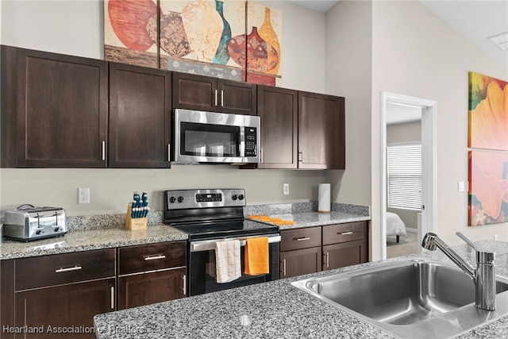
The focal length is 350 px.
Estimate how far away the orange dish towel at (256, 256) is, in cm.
254.0
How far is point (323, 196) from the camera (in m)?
3.594
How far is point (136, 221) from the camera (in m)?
2.578
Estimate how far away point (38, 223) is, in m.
2.113
